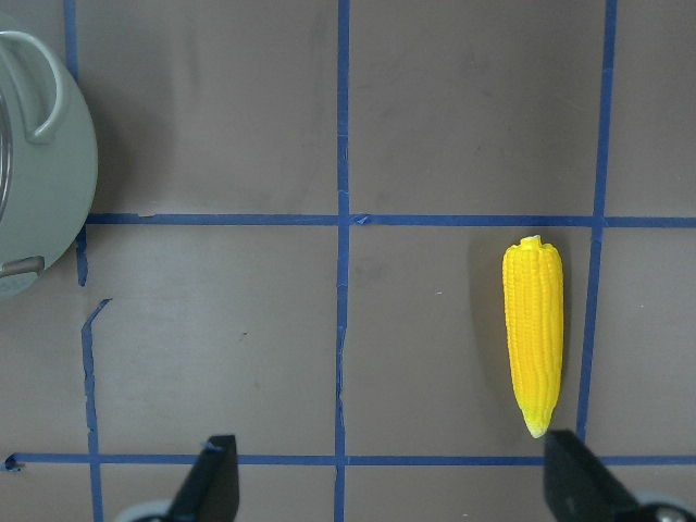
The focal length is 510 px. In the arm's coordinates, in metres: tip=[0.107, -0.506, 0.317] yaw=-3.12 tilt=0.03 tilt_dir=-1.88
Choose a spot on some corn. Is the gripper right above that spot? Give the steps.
Corn: pixel (533, 271)
Spot straight below the gripper: (362, 300)
Error right in the picture ~ 0.144 m
Error up in the picture ~ 0.028 m
Picture right, in the arm's axes = (cos(yaw), sin(yaw)) = (cos(-3.12), sin(-3.12)) = (-1.000, -0.022)
Picture up, in the arm's axes = (-sin(yaw), cos(yaw)) = (0.022, -1.000)
Move = error right * picture right + error up * picture up = 0.144 * (-1.000, -0.022) + 0.028 * (0.022, -1.000) = (-0.143, -0.031) m
Goal = tip + move = (0.107, -0.506) + (-0.143, -0.031) = (-0.036, -0.537) m
Length of the move = sqrt((-0.143)**2 + (-0.031)**2) = 0.146 m
Lined up (within 0.02 m)? 0.146 >= 0.02, so no
